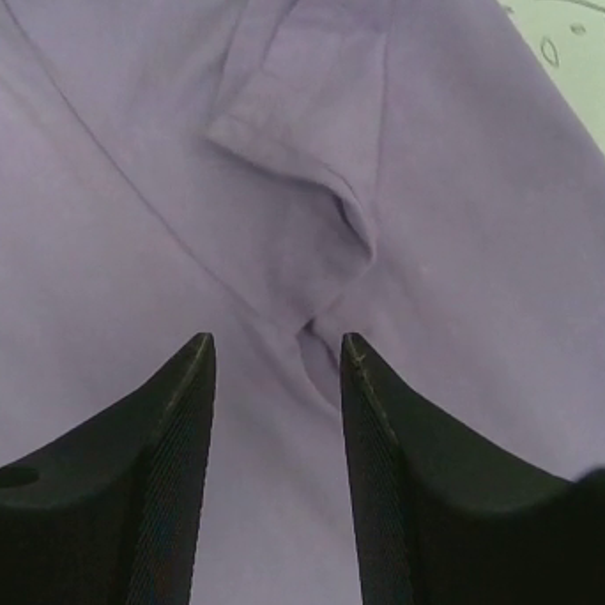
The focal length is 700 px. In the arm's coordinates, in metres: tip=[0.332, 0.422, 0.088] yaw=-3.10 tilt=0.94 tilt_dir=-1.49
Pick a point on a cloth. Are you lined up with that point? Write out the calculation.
Cloth: at (71, 117)
Going straight down, the gripper lands at: (290, 335)
Gap right in the image ≈ -0.071 m
Gap up in the image ≈ 0.070 m
Image right, in the arm's axes = (cos(yaw), sin(yaw)) = (cos(-3.10), sin(-3.10)) = (-0.999, -0.042)
Image up, in the arm's axes = (-sin(yaw), cos(yaw)) = (0.042, -0.999)
Move = gap right × image right + gap up × image up = -0.071 × (-0.999, -0.042) + 0.070 × (0.042, -0.999) = (0.074, -0.067) m
Target = tip + move = (0.332, 0.422) + (0.074, -0.067) = (0.406, 0.355) m
Length of the move = √(0.074² + (-0.067)²) = 0.100 m
Lined up (within 0.02 m)? 0.100 ≥ 0.02, so no
